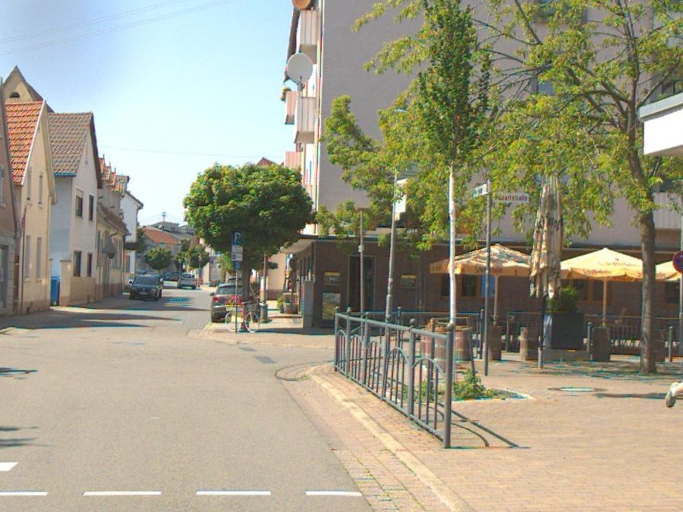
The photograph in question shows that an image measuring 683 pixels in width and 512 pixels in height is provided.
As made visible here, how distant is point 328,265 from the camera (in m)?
40.5

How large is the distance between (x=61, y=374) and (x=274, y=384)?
3.76 meters

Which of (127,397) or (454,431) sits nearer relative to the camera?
(454,431)

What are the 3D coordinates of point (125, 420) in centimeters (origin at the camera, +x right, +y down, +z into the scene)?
(-228, 166, 1286)

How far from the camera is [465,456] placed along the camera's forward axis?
10.1 m

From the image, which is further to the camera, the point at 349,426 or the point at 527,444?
the point at 349,426

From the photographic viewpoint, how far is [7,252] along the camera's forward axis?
42.4 metres

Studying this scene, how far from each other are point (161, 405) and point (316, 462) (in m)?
5.40

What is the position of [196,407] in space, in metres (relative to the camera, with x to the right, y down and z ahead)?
(-1.72, 1.71, 14.36)

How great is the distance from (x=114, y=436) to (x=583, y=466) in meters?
4.49

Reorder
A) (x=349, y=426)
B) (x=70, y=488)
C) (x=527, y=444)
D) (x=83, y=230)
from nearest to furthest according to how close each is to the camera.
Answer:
1. (x=70, y=488)
2. (x=527, y=444)
3. (x=349, y=426)
4. (x=83, y=230)

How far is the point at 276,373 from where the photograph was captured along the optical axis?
20.8 metres

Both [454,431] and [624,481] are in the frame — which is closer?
[624,481]

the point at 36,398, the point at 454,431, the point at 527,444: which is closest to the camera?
the point at 527,444

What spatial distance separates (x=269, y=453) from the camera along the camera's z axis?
33.9 ft

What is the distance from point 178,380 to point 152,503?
10.5 metres

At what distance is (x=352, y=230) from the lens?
3614cm

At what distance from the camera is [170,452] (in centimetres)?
1039

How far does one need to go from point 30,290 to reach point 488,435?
37.3 metres

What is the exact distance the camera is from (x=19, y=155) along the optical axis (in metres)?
44.9

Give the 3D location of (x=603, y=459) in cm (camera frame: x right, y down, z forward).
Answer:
(208, 155, 990)

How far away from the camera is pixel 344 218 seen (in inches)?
1396

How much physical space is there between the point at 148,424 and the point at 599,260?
23646 mm
